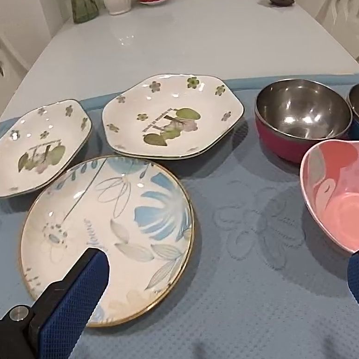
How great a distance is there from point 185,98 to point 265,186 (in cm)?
18.9

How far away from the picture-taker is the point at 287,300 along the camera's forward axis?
235mm

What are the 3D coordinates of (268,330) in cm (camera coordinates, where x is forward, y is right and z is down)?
(22.1, 7.4, 13.4)

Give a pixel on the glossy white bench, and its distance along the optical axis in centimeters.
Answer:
[185,36], 60.1 centimeters

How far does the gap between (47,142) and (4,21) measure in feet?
2.015

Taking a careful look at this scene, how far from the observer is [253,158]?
1.122ft

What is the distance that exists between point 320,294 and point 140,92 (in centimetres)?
36.1

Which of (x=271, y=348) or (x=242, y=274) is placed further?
(x=242, y=274)

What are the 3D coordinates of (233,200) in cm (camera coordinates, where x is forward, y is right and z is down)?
(31.0, 5.8, 2.3)

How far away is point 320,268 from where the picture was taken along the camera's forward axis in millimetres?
246

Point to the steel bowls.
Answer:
[301, 110]

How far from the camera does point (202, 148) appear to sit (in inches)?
13.24

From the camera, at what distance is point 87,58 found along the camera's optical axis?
605 mm

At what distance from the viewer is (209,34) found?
59.7 centimetres

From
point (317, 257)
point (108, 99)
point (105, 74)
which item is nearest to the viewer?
point (317, 257)

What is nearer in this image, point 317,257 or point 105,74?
point 317,257

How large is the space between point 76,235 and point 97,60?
0.429m

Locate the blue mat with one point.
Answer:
(246, 305)

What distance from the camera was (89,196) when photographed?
336 mm

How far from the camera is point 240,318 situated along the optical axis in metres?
0.234
